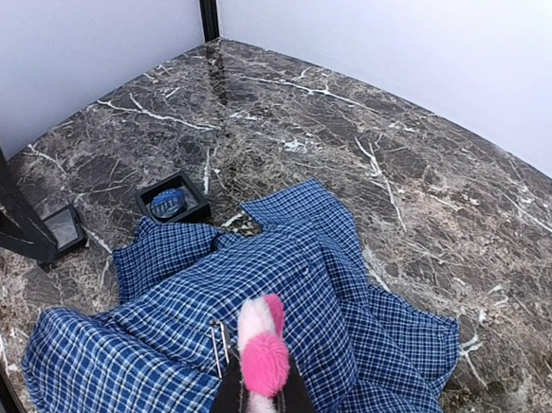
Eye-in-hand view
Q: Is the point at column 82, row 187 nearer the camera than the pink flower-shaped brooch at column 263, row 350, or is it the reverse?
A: pink flower-shaped brooch at column 263, row 350
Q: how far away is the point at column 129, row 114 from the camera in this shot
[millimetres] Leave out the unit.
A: 510
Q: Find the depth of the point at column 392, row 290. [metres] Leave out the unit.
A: 0.31
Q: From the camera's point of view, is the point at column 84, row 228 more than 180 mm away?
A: Yes.
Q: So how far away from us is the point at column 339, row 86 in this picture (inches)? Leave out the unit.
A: 22
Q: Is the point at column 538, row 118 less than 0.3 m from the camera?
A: No.
